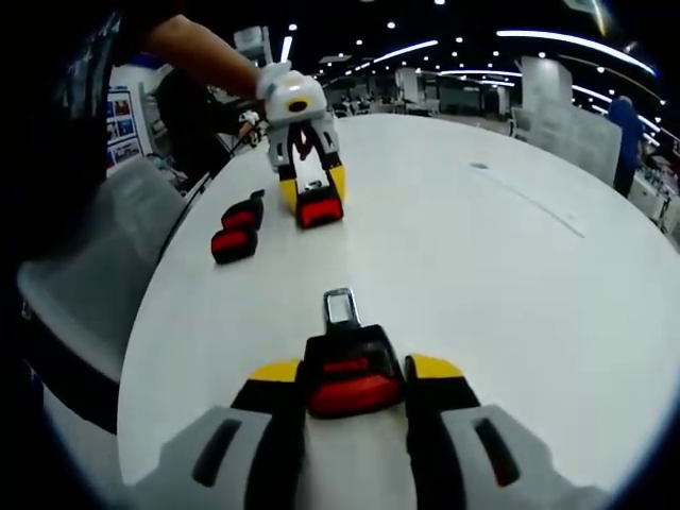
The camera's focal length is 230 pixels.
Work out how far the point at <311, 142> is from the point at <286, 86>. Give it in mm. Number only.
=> 98
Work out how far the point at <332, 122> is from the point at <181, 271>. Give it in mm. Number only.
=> 282
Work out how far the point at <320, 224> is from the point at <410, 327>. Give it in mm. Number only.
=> 161
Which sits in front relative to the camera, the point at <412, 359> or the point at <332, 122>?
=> point at <412, 359>
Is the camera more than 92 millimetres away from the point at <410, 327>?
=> Yes.
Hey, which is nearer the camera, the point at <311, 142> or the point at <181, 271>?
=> point at <181, 271>
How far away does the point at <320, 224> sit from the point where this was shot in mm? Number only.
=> 257
